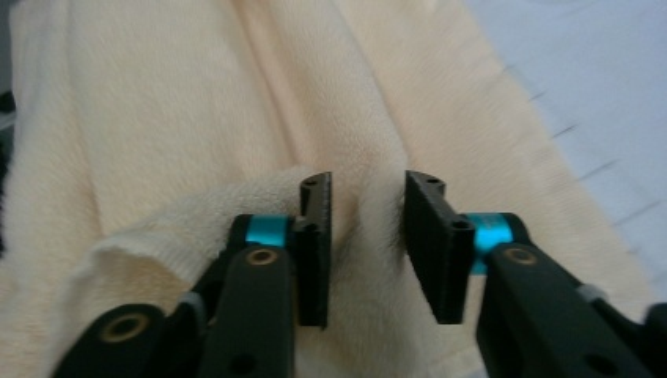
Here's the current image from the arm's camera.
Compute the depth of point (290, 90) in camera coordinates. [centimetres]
~16.1 cm
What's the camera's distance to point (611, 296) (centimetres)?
~11.0 cm
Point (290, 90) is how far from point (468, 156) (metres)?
~0.085 m
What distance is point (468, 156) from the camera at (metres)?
~0.140 m
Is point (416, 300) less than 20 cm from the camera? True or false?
true
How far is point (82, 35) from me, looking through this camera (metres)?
~0.181 m
